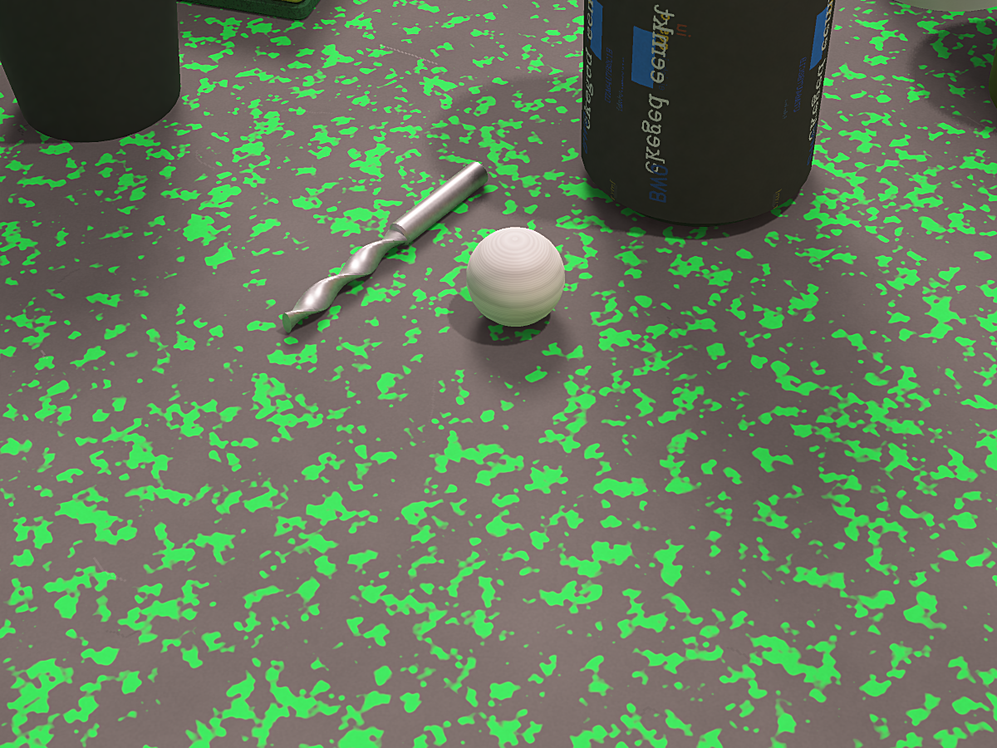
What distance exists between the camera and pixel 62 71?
18.52 inches

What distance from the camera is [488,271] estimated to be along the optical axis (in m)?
0.41

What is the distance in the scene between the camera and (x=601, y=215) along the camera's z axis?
463 millimetres

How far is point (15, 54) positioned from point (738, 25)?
208 millimetres

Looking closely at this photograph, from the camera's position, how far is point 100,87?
47.7 cm

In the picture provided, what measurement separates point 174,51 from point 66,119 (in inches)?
1.51

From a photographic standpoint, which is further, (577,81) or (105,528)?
(577,81)

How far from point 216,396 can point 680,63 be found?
144 mm

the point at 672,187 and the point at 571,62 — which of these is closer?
the point at 672,187

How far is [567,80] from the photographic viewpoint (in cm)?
51.0

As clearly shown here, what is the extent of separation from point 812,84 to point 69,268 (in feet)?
0.68

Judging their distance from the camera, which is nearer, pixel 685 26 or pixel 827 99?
pixel 685 26

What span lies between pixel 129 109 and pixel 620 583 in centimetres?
21.9

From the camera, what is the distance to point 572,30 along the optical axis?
20.87 inches

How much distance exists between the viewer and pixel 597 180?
1.513 ft

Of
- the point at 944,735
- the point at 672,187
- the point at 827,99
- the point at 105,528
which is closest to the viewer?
the point at 944,735

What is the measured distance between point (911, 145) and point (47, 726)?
292mm

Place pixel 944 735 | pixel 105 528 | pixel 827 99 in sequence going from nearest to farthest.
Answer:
pixel 944 735, pixel 105 528, pixel 827 99

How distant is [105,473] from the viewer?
0.40 m

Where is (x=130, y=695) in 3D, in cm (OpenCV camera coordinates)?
(-7.8, 6.8, 35.1)

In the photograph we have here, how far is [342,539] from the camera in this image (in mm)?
380

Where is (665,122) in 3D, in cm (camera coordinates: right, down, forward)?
(4.3, -6.6, 42.9)

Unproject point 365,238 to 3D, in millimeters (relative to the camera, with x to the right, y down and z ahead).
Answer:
(-37, -38, 457)
